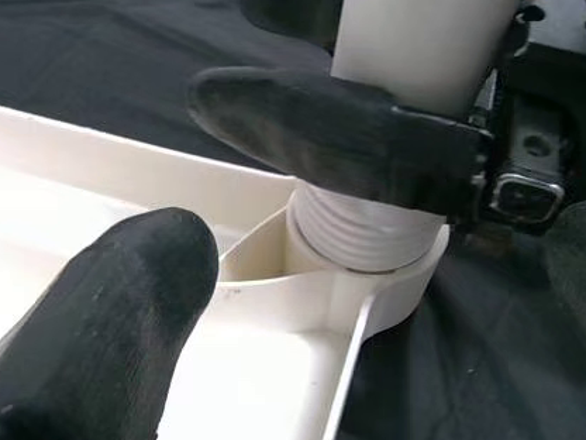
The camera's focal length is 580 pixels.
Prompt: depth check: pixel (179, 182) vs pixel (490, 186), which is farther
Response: pixel (179, 182)

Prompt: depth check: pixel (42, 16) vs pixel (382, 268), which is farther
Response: pixel (42, 16)

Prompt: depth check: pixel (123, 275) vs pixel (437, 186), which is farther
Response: pixel (437, 186)

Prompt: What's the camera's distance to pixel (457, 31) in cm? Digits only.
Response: 10.6

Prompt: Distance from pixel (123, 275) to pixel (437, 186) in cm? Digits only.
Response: 6.5

